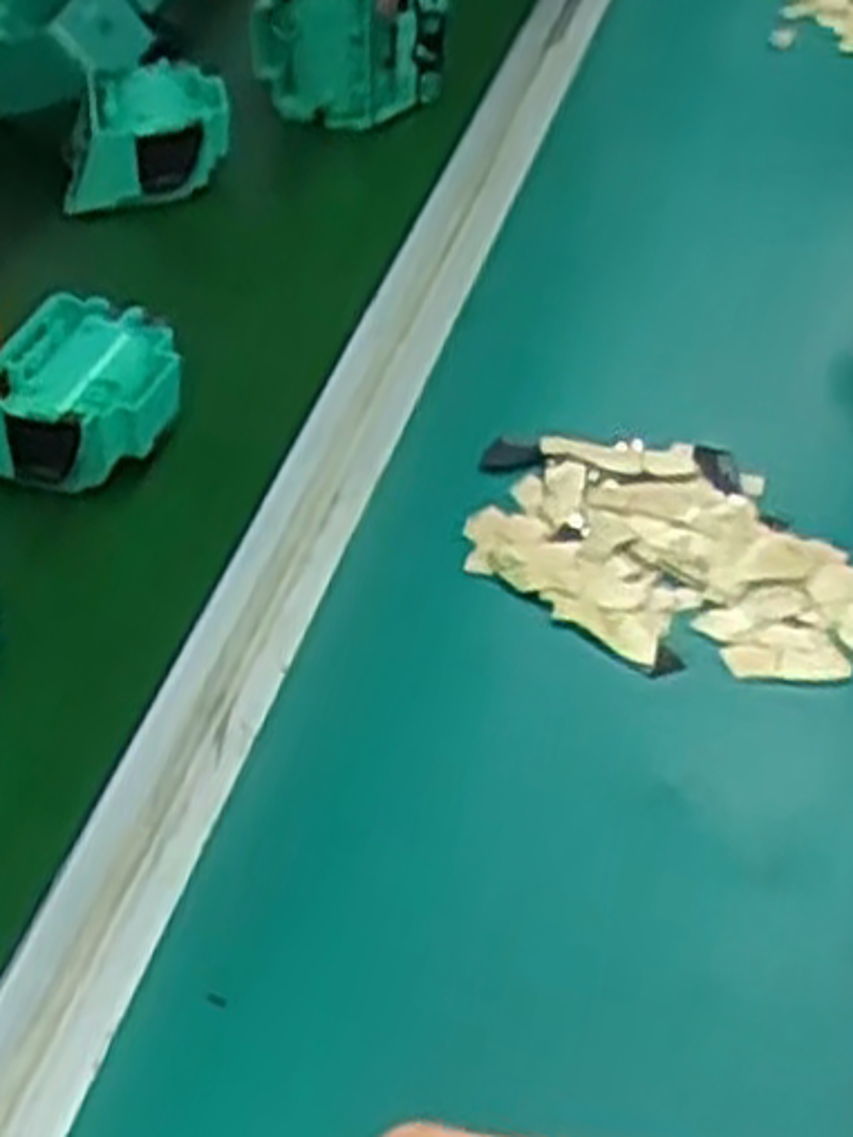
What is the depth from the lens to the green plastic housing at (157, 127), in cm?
77.2
